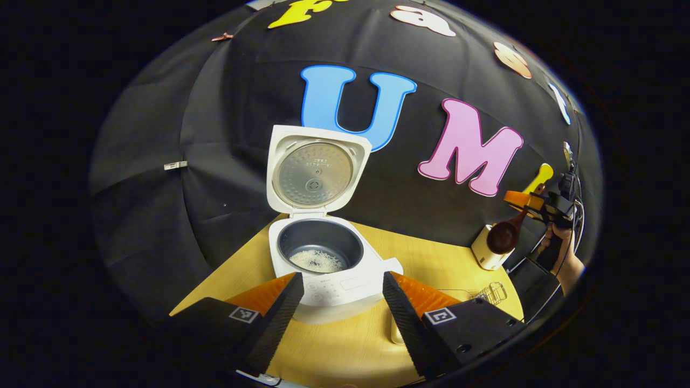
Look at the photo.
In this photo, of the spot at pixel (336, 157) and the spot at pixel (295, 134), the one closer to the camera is the spot at pixel (295, 134).
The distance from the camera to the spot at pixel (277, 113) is 0.49 m.
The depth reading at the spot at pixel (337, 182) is 0.46 m.
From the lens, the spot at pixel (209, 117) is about 0.46 m away.
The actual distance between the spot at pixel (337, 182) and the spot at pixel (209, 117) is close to 0.61 m.
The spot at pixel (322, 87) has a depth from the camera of 0.41 m.
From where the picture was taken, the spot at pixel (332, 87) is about 0.41 m away.
